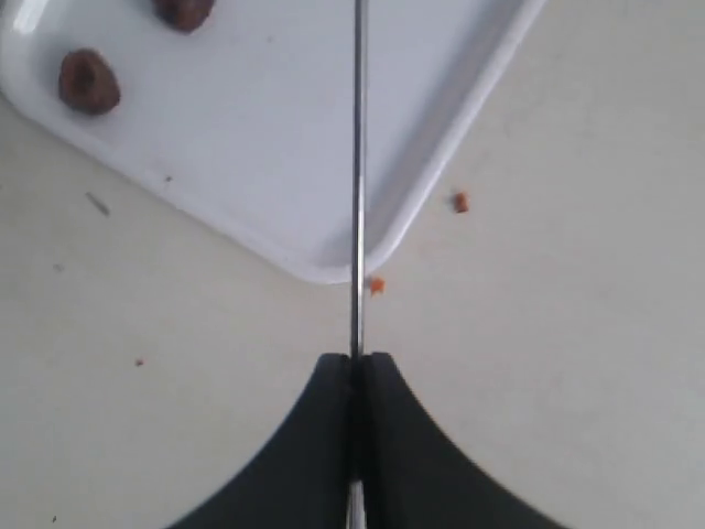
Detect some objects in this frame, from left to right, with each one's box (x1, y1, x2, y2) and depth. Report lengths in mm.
white plastic tray: [0, 0, 544, 283]; 229 mm
brown nut: [58, 48, 121, 116]; 222 mm
orange crumb: [368, 277, 386, 296]; 225 mm
orange crumb: [453, 192, 469, 214]; 221 mm

